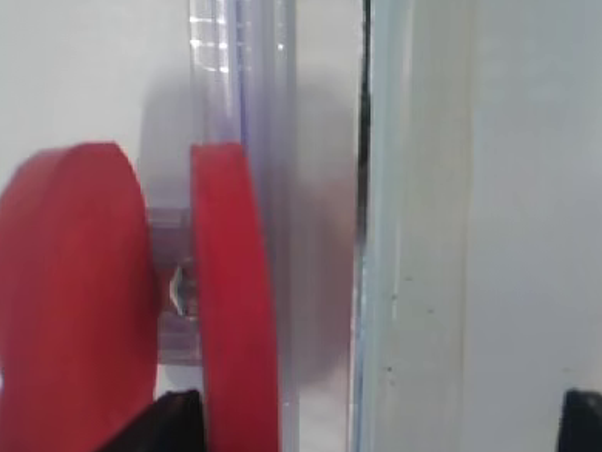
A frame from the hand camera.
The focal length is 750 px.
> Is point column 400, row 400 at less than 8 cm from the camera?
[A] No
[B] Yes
[A]
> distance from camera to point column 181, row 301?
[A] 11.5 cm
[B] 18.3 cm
[B]
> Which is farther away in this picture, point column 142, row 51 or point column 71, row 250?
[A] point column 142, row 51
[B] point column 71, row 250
[A]
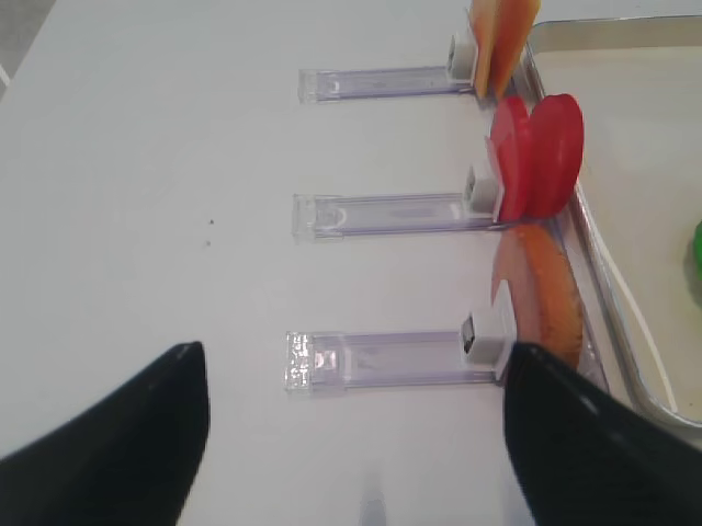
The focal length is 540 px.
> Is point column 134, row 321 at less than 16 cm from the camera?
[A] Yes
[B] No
[B]
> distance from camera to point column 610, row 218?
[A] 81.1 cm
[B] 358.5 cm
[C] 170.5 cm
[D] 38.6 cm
[D]
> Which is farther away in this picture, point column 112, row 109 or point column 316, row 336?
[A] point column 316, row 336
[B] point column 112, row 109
[B]
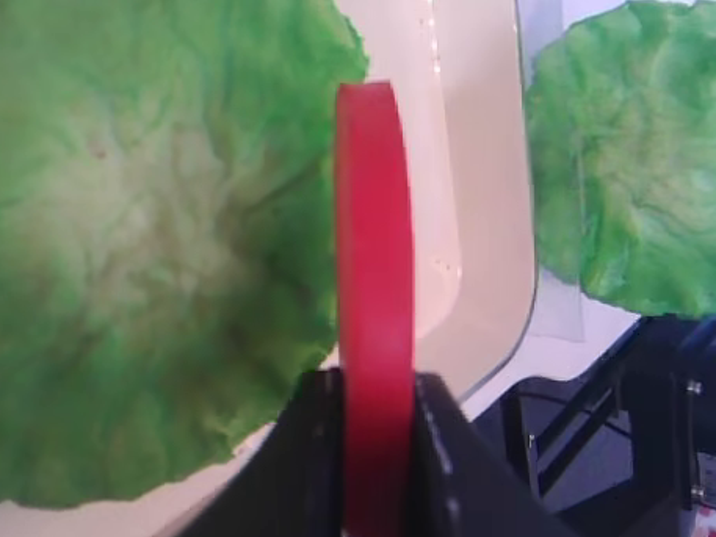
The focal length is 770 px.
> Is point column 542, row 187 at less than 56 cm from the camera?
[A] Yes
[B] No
[A]
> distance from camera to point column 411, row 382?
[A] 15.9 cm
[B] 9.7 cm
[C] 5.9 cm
[B]
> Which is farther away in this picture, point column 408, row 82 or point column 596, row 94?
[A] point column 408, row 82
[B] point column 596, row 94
[B]
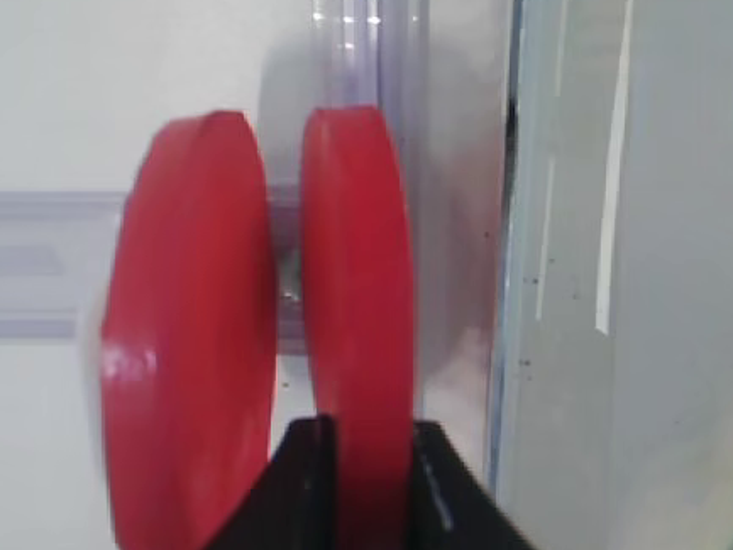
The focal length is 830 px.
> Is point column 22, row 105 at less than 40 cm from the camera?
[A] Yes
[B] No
[A]
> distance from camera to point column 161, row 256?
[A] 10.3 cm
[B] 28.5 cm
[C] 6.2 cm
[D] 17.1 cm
[A]
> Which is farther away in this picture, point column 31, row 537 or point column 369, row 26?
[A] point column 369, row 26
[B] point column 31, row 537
[B]
